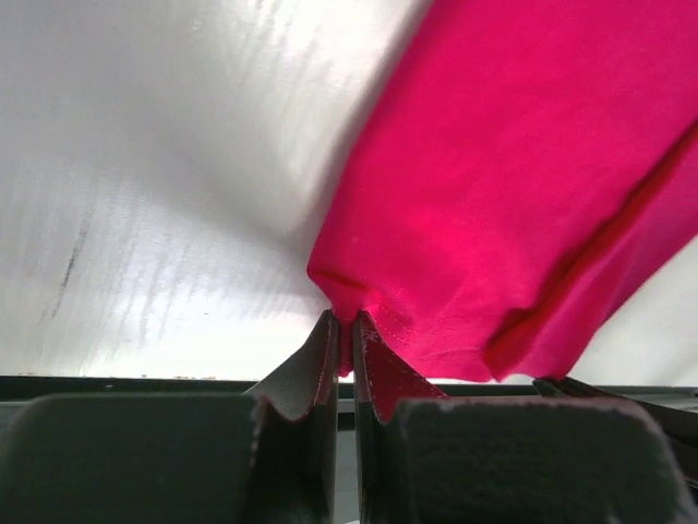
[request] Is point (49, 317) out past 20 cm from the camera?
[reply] No
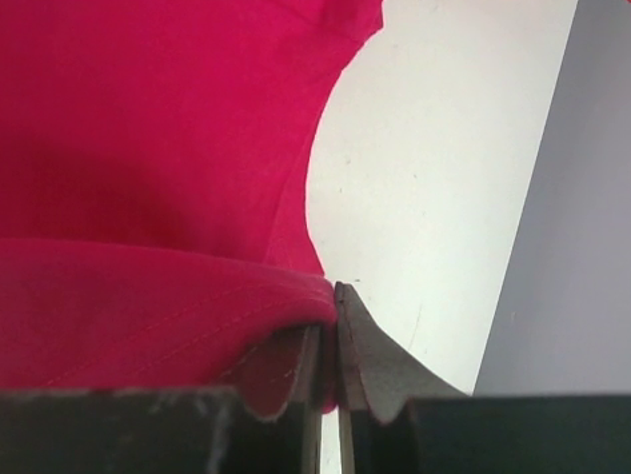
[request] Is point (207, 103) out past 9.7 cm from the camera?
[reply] Yes
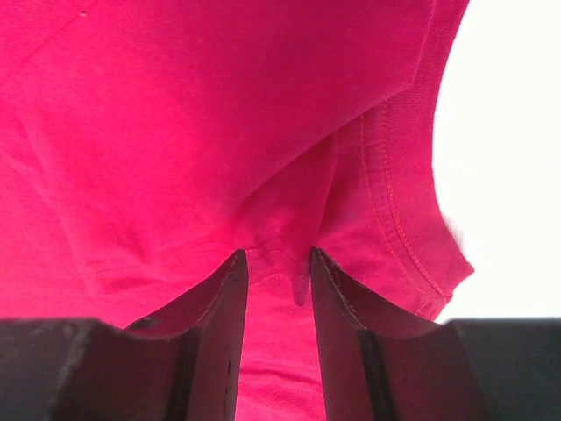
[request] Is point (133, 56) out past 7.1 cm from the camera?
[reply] Yes
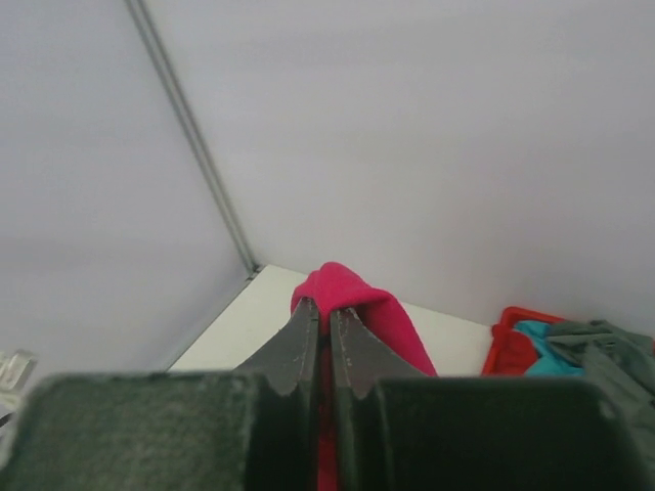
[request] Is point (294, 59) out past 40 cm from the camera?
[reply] Yes
